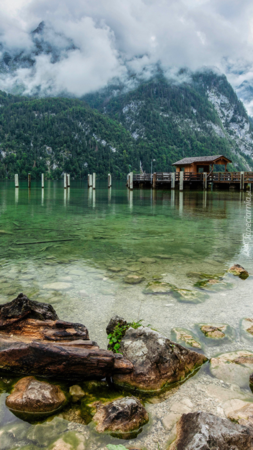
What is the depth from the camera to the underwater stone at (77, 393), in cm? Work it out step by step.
Edge pixels: (71, 401), (84, 392)
Actual size parallel to the image plane ≈ 17.6 cm
Size in the image = √((84 - 71)² + (401 - 392)²) = 16 px
Focal length ≈ 280 px
Depth = focal length · actual size / size in the image = 280 · 17.6 / 16 = 308.0 cm
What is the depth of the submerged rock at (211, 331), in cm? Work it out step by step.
Edge pixels: (200, 327), (224, 327)
Actual size parallel to the image plane ≈ 37.6 cm
Size in the image = 224 - 200 = 24 px
Depth = focal length · actual size / size in the image = 280 · 37.6 / 24 = 438.7 cm
